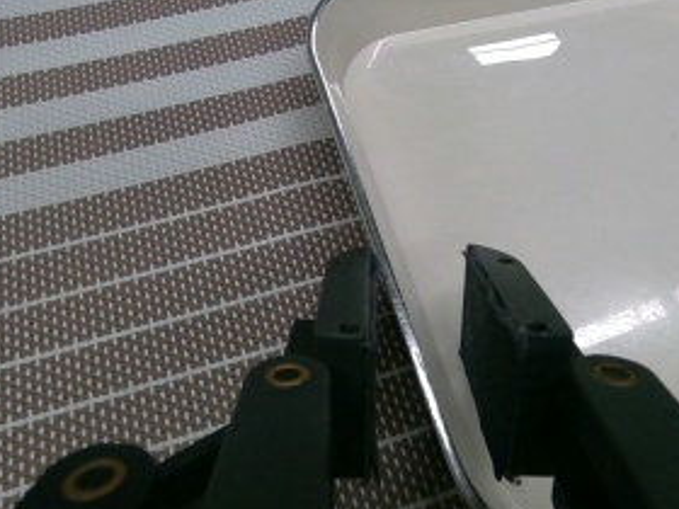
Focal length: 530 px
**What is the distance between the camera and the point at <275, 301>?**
Close to 0.117m.

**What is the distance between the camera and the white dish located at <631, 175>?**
Close to 0.131m.

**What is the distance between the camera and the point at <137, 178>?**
Close to 0.133m.

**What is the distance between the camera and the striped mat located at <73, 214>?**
Close to 0.129m.

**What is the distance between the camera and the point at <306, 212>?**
Close to 0.127m.

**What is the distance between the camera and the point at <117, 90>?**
Close to 0.146m.

